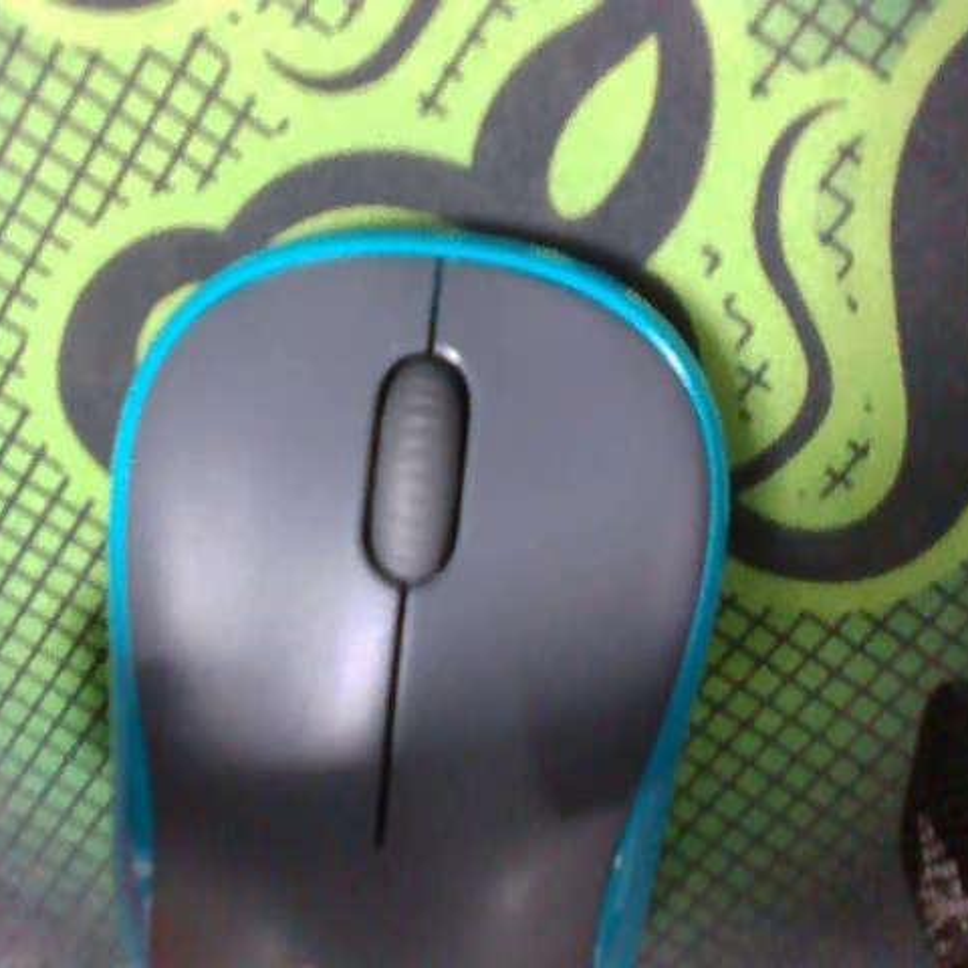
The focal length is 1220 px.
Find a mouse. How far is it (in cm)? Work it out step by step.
Location: (422, 478)
Edges: (109, 598), (716, 598)
Apparent size = 716 - 109 = 607 px
Physical size: about 5.5 cm
Distance from the camera = focal length * physical size / apparent size = 1220 * 5.5 / 607 = 11.1 cm
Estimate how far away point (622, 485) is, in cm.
10.7
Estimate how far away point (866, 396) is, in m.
0.125
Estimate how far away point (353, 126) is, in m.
0.120
